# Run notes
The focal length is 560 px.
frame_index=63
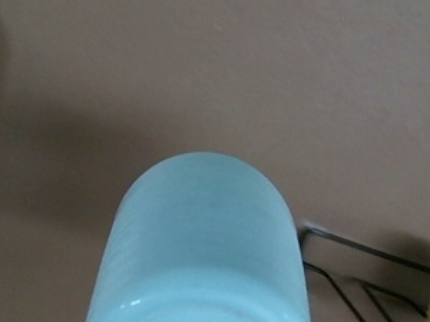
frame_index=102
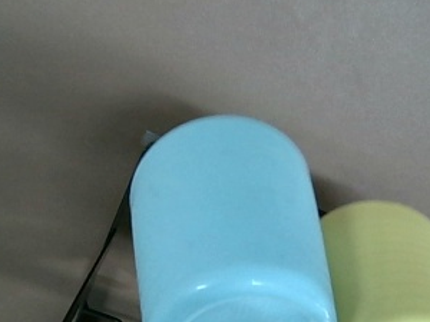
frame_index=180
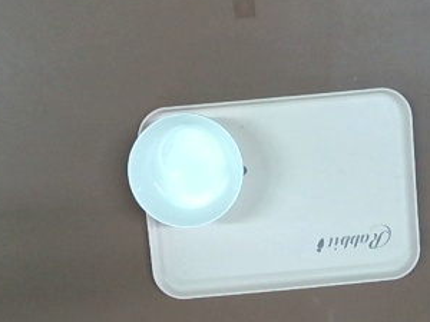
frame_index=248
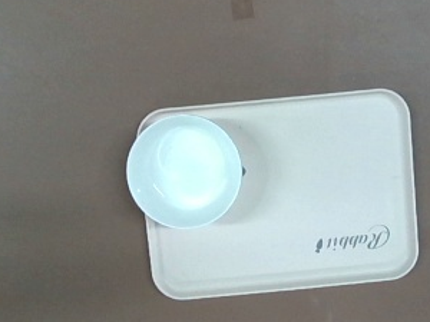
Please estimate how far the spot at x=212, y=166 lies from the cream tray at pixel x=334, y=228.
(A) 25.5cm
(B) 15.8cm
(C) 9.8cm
(B)
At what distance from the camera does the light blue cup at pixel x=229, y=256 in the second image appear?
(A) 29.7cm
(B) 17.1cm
(B)
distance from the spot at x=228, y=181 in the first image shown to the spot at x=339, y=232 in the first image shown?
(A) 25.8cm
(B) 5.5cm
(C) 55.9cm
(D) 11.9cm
(A)
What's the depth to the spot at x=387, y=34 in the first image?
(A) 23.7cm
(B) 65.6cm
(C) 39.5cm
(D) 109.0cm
(C)
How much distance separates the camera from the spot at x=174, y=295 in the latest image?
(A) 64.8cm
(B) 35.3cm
(A)
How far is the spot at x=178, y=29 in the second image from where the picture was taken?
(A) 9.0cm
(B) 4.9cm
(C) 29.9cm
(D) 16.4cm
(C)
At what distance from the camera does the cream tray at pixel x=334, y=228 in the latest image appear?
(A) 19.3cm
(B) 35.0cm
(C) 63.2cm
(C)
